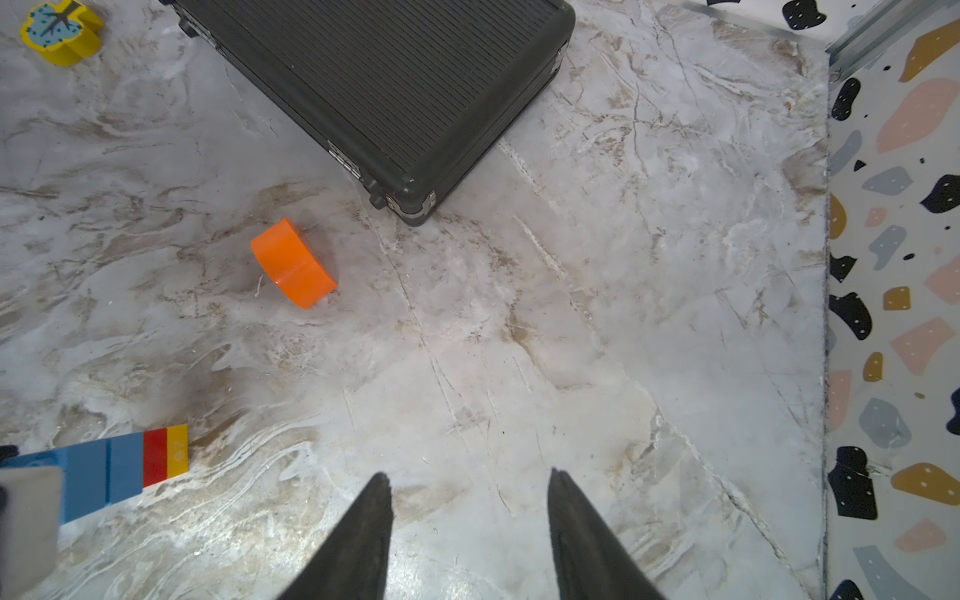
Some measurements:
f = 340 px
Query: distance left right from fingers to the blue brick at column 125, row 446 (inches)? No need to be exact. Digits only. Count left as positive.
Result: 8
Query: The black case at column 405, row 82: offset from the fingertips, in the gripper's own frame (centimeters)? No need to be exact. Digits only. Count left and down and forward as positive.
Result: 5, -11, 23
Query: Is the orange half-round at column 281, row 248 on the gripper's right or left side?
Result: left
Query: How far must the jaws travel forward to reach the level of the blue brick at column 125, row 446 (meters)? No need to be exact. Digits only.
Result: 0.07
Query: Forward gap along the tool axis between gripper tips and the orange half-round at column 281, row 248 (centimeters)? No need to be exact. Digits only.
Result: 17
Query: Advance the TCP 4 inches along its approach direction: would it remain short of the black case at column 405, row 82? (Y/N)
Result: Y
